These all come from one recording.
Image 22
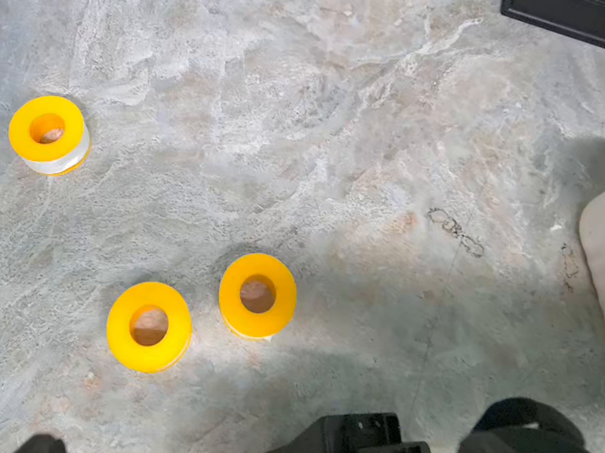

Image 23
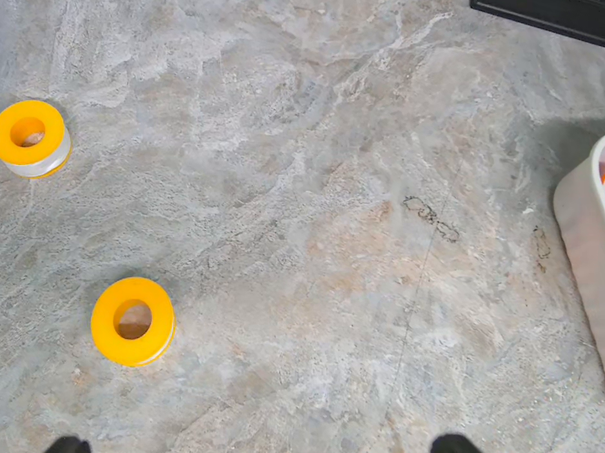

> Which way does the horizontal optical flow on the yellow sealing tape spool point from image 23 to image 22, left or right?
Right
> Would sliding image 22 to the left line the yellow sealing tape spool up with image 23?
Yes
